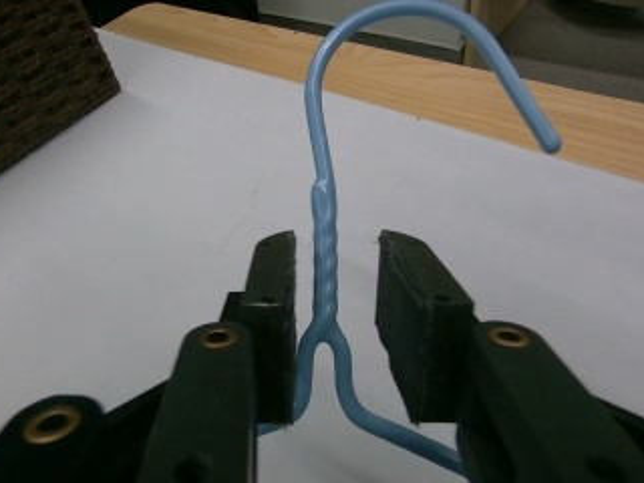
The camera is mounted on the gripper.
Of point <508, 212> and point <492, 379>, which is a longer way from the camera?
Answer: Point <508, 212>
Of point <397, 212> and point <137, 417>, which is a longer way from the camera?
Answer: Point <397, 212>
Of point <109, 429> and point <27, 119>, which is a longer way from the camera?
Answer: Point <27, 119>
Report the depth value at point <214, 264>.
Answer: Approx. 21 centimeters
